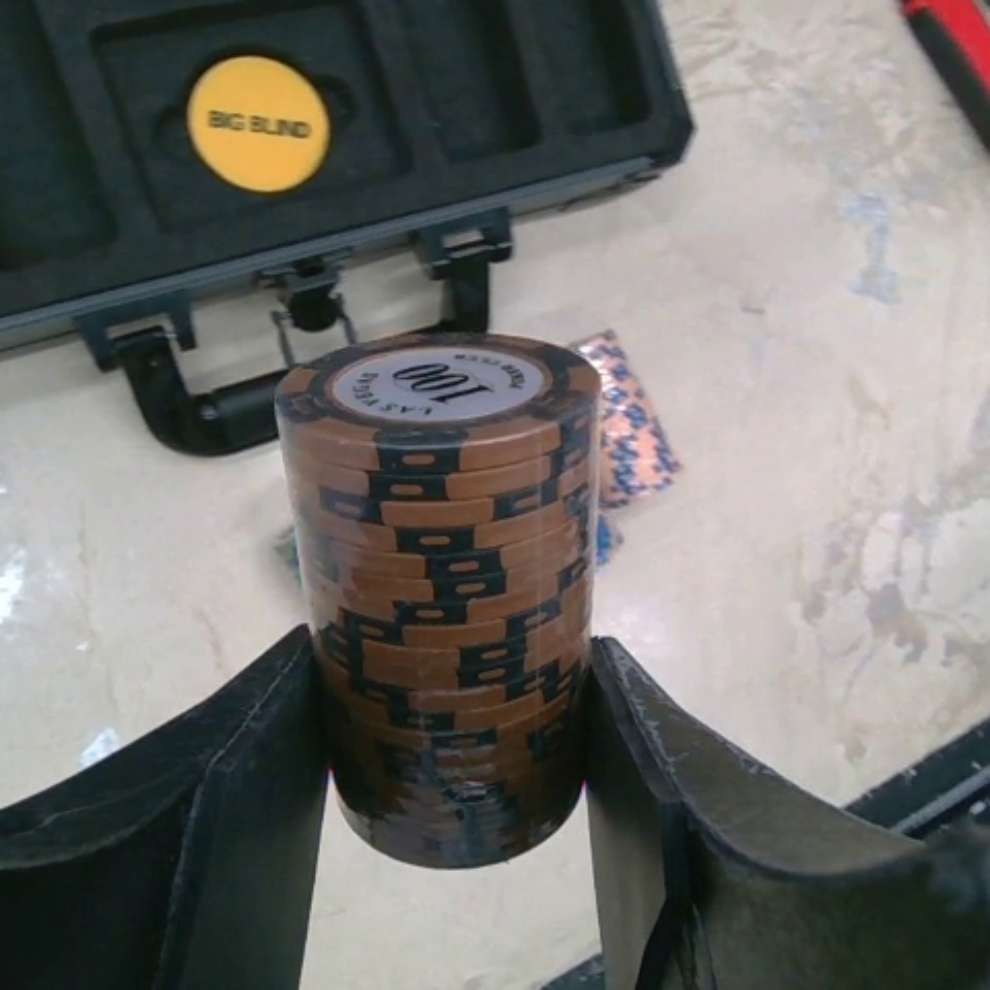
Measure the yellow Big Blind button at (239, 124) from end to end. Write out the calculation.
True span ~ 4.9 cm
Opposite edges: (188, 124), (328, 124)
Span in the image = 328 - 188 = 140 px
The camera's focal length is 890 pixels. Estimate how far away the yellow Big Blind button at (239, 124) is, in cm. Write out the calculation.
Distance = focal length * true span / span in the image = 890 * 4.9 / 140 = 31.1 cm
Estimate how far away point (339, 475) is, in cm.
9.9
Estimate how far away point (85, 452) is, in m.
0.331
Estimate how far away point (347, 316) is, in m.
0.361
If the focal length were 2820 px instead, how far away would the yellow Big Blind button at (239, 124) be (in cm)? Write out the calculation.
Distance = focal length * true span / span in the image = 2820 * 4.9 / 140 = 98.7 cm
